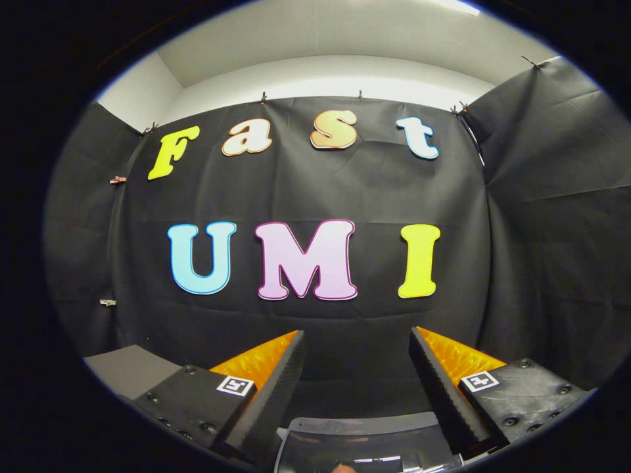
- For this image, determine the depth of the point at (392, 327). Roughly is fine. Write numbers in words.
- Sixty-six centimetres.
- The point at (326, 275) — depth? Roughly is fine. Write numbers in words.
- Seventy-one centimetres.
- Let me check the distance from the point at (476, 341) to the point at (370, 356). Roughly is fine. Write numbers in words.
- Forty-seven centimetres.
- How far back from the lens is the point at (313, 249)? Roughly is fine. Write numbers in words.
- Seventy-three centimetres.
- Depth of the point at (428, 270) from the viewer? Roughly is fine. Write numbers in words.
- Sixty-eight centimetres.
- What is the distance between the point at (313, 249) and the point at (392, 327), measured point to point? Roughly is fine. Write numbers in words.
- Forty-two centimetres.
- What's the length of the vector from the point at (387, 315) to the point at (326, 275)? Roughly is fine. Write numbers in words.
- Twenty-seven centimetres.
